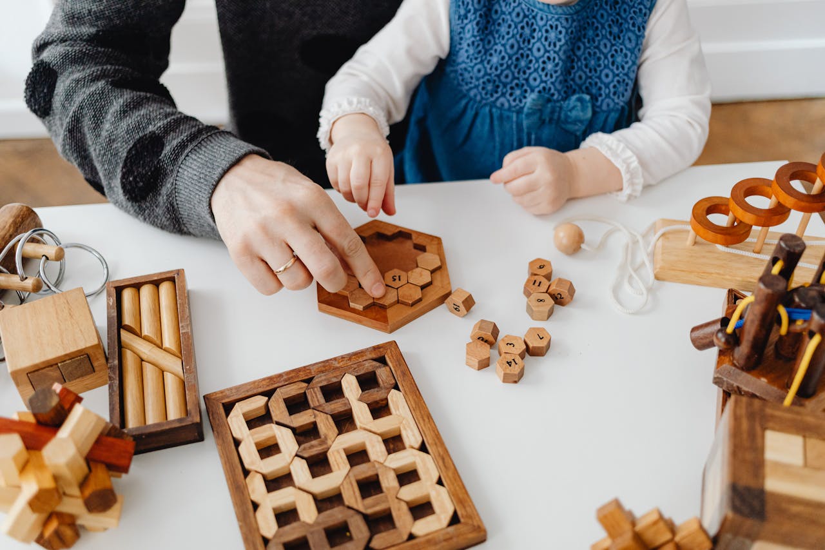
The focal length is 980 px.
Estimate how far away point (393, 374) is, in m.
0.777
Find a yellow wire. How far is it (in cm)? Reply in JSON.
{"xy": [802, 369], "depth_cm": 69.8}
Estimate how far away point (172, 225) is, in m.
0.892
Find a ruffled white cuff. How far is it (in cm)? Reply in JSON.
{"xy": [348, 109], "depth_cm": 98.7}
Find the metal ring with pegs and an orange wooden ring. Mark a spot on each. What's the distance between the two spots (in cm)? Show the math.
Metal ring with pegs: pixel (83, 247), depth: about 87.9 cm
Orange wooden ring: pixel (713, 228), depth: about 84.0 cm
Gap in the image plane: about 55.3 cm
Depth gap = 87.9 - 84.0 = 3.9 cm
Distance = sqrt(gap in the image plane^2 + depth gap^2) = sqrt(55.3^2 + 3.9^2) = 55.4 cm
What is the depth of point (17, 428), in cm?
66.6
